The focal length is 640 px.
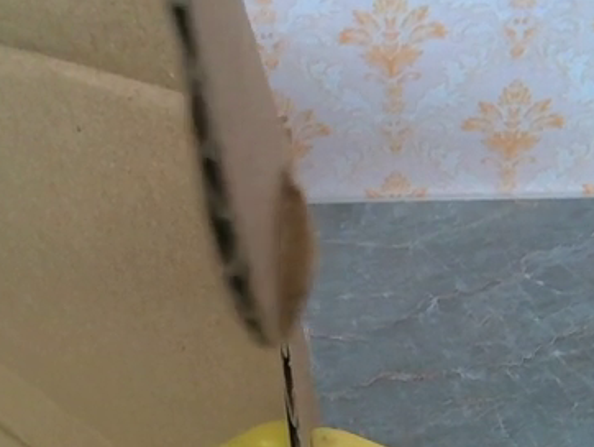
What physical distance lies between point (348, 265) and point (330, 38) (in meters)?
0.132

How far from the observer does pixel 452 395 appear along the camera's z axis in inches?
11.43

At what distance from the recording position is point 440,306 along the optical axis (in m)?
0.332

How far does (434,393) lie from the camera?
0.292 metres

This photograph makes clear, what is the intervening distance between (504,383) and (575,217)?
13.1 cm

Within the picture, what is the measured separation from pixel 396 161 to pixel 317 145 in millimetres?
53

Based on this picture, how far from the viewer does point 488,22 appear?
13.95 inches

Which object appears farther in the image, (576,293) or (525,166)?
(525,166)

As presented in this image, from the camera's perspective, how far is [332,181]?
17.08 inches

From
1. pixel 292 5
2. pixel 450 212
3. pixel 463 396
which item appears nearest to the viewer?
pixel 463 396

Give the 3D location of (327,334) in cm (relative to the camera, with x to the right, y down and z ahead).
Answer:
(1.6, 5.6, 32.7)

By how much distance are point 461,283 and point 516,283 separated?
0.028 meters

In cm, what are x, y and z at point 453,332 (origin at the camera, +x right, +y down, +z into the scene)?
(7.8, 5.4, 31.8)

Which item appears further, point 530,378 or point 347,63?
point 347,63

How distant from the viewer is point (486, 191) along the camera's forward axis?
40.6 centimetres

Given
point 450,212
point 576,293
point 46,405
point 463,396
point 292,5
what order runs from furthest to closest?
point 450,212
point 292,5
point 576,293
point 463,396
point 46,405

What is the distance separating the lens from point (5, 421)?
299 mm

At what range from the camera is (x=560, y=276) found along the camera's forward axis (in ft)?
1.110

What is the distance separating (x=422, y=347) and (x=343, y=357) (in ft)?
0.128

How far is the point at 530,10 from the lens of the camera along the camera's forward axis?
1.141ft

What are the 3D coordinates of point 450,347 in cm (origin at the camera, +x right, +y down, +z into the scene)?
(7.5, 6.0, 31.1)

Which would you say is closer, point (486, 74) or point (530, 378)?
point (530, 378)

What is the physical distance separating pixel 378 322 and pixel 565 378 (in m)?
0.092
